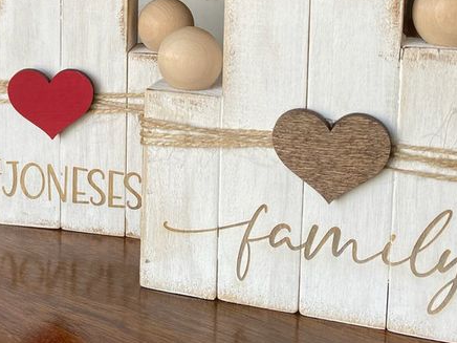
Q1. Calculate the distance from the brown wooden heart @ (331, 150) to the distressed white wood block @ (265, 82).
[A] 42 mm
[B] 23 mm
A1. A

Q2. Along its longest axis, how long is the brown wooden heart @ (331, 150)?
[A] 50 mm
[B] 70 mm
A2. A

